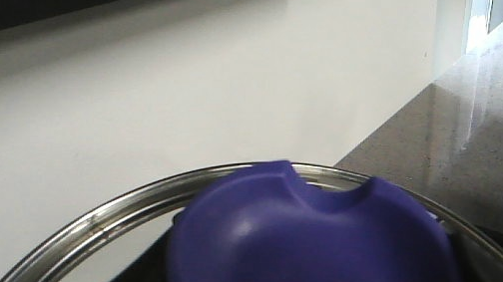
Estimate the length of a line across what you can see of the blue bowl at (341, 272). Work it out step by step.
Real size ≈ 5.2 cm
Endpoints: (167, 272), (457, 272)
Size in the image = 457 - 167 = 290 px
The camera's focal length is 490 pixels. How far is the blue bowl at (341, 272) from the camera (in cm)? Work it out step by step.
Distance from the camera = focal length * real size / size in the image = 490 * 5.2 / 290 = 8.8 cm
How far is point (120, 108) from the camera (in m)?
0.362
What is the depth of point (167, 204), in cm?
17.0
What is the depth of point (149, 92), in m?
0.381
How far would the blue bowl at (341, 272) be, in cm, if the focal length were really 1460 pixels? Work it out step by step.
Distance from the camera = focal length * real size / size in the image = 1460 * 5.2 / 290 = 26.2 cm
